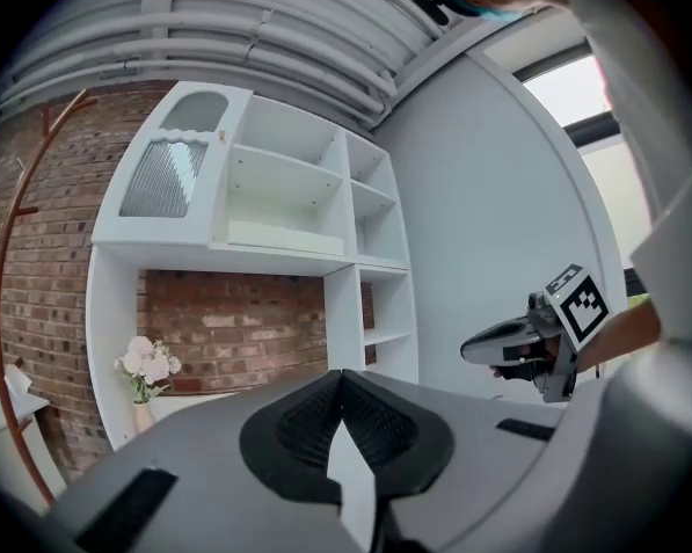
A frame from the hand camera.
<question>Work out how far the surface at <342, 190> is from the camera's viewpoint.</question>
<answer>23.5 inches</answer>
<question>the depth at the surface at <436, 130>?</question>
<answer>35.2 inches</answer>
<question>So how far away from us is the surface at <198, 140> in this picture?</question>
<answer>12.3 inches</answer>
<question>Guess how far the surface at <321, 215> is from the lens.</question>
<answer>28.7 inches</answer>
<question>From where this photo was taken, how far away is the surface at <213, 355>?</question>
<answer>20.0 inches</answer>
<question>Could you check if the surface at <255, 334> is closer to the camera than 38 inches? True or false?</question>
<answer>true</answer>
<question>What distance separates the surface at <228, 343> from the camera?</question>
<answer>21.6 inches</answer>
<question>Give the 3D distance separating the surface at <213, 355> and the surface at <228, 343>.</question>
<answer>2.8 inches</answer>
